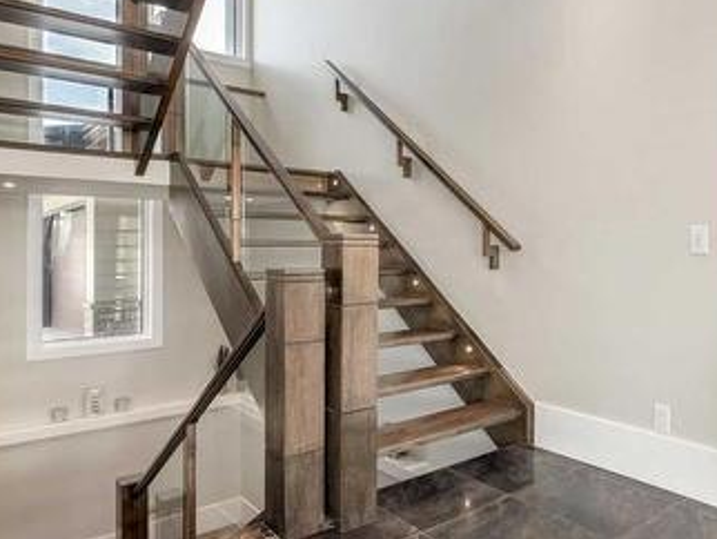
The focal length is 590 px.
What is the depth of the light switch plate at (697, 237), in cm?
251.6
